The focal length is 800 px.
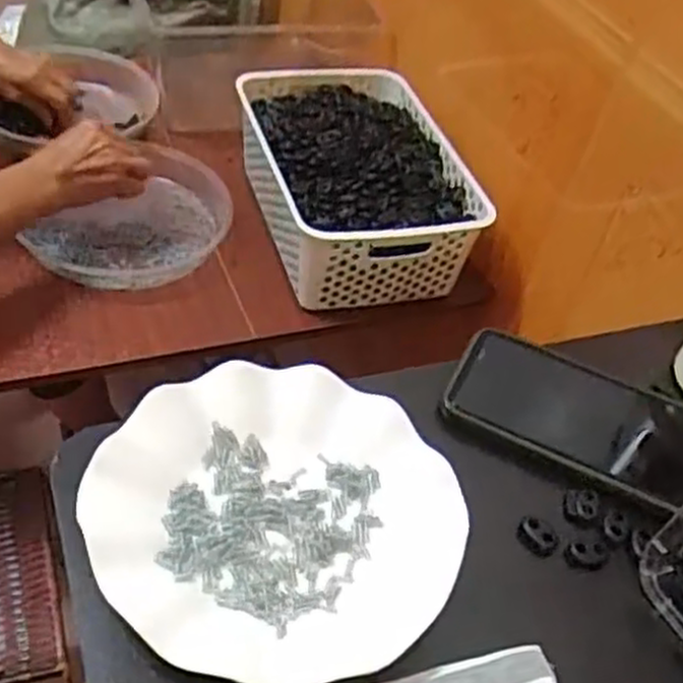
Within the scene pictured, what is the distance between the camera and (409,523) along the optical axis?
0.418 meters

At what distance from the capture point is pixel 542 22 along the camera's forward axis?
116.2cm

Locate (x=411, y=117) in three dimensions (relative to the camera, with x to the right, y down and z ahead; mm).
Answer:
(81, -262, 970)

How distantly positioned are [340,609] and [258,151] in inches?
25.05

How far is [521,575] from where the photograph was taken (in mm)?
438

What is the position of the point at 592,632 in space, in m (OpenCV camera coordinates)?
(0.133, 0.155, 0.426)

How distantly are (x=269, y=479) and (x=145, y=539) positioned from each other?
75mm

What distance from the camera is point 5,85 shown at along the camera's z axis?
1004mm

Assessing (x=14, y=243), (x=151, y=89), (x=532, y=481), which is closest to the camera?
(x=532, y=481)

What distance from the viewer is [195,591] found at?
37.7cm

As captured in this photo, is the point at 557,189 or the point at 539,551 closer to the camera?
the point at 539,551

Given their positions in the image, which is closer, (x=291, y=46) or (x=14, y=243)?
(x=14, y=243)

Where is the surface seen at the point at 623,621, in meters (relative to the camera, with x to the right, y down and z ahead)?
(0.150, 0.149, 0.427)

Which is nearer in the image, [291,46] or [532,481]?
[532,481]

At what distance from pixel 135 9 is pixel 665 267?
3.268 ft

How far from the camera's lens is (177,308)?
2.740 feet

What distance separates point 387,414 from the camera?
0.452m

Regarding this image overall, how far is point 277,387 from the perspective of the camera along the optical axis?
0.460 meters

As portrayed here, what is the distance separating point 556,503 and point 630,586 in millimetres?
58

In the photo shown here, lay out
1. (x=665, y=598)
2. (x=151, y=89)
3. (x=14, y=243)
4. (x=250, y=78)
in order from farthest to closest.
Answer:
(x=151, y=89)
(x=250, y=78)
(x=14, y=243)
(x=665, y=598)

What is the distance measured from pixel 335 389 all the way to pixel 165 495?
11.7 cm

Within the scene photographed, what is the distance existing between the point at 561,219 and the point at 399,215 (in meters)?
0.166

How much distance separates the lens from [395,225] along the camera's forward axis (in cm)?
81.9
